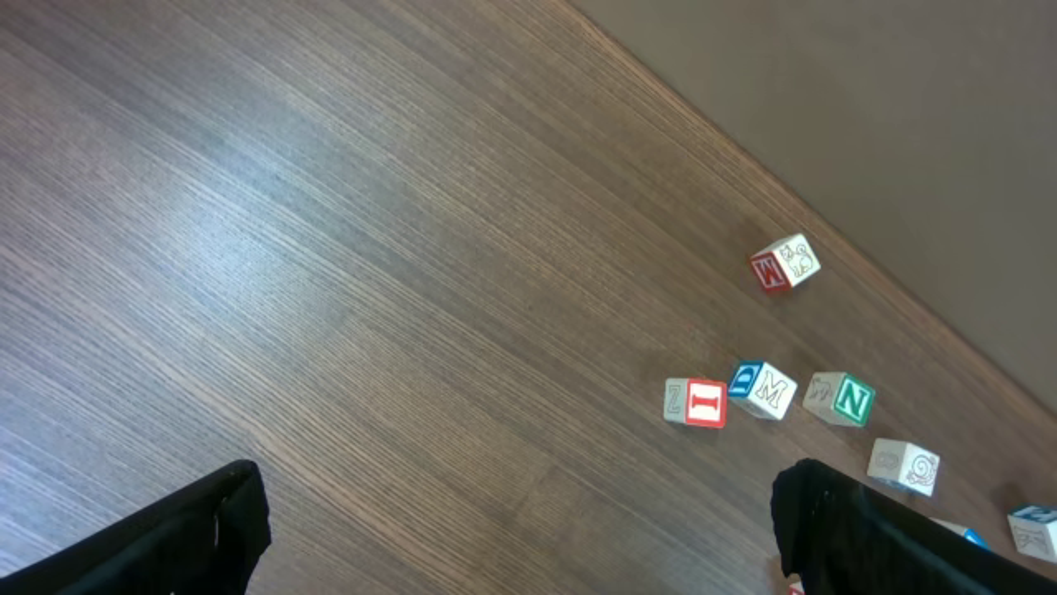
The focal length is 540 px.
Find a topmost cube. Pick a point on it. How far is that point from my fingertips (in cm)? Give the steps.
Where the fingertips would meet: at (525, 488), depth ≈ 9.5 cm
Topmost cube: at (783, 263), depth ≈ 38.4 cm
Ahead = object depth - fingertip depth = 38.4 - 9.5 = 28.9 cm
Right of the fingertips ≈ 18.2 cm
Down from the fingertips ≈ -5.9 cm
Total distance = sqrt(ahead^2 + right^2 + down^2) = sqrt(28.9^2 + 18.2^2 + (-5.9)^2) = 34.7 cm
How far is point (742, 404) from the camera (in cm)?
38.3
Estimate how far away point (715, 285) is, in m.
0.403
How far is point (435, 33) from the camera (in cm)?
38.3
